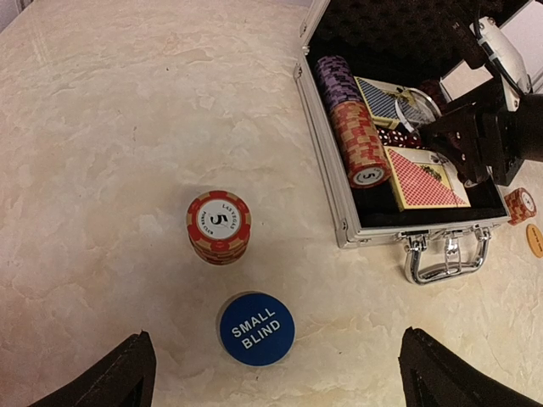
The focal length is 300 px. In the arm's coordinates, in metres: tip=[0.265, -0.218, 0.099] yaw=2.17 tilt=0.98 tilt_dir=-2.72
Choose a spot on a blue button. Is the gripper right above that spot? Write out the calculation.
Blue button: pixel (257, 324)
Where the gripper would land: (240, 353)
Error right in the image ≈ 0.011 m
Error up in the image ≈ 0.020 m
Image right, in the arm's axes = (cos(yaw), sin(yaw)) = (cos(2.17), sin(2.17)) = (-0.564, 0.826)
Image up, in the arm's axes = (-sin(yaw), cos(yaw)) = (-0.826, -0.564)
Move = error right × image right + error up × image up = 0.011 × (-0.564, 0.826) + 0.020 × (-0.826, -0.564) = (-0.023, -0.002) m
Target = tip + move = (0.265, -0.218) + (-0.023, -0.002) = (0.242, -0.220) m
Length of the move = √((-0.023)² + (-0.002)²) = 0.023 m
Lined up (within 0.02 m)? 0.023 ≥ 0.02, so no
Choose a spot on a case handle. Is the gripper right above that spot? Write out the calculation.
Case handle: pixel (453, 267)
Where the gripper would land: (240, 353)
Error right in the image ≈ 0.180 m
Error up in the image ≈ 0.055 m
Image right, in the arm's axes = (cos(yaw), sin(yaw)) = (cos(2.17), sin(2.17)) = (-0.564, 0.826)
Image up, in the arm's axes = (-sin(yaw), cos(yaw)) = (-0.826, -0.564)
Move = error right × image right + error up × image up = 0.180 × (-0.564, 0.826) + 0.055 × (-0.826, -0.564) = (-0.147, 0.118) m
Target = tip + move = (0.265, -0.218) + (-0.147, 0.118) = (0.118, -0.100) m
Length of the move = √((-0.147)² + 0.118²) = 0.189 m
Lined up (within 0.02 m)? 0.189 ≥ 0.02, so no
